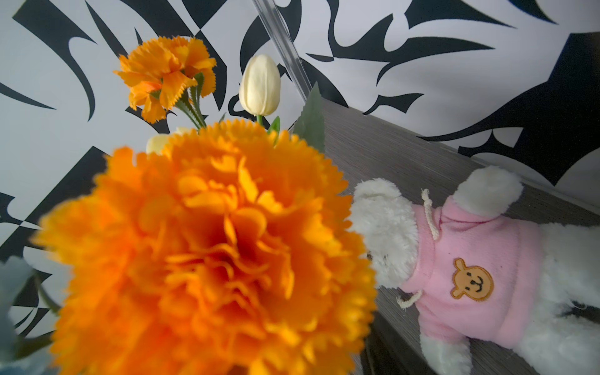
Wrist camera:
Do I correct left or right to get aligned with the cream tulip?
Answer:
Left.
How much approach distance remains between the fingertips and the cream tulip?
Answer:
124 mm.
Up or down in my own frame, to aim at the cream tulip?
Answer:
Up.
